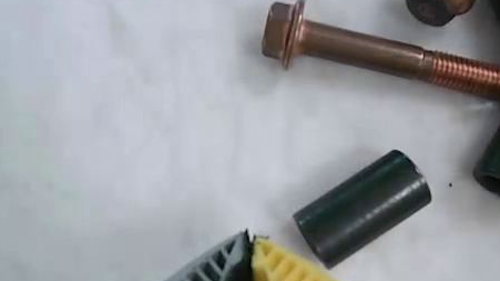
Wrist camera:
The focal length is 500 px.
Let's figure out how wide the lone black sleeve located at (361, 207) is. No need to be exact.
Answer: Somewhere near 2 cm.
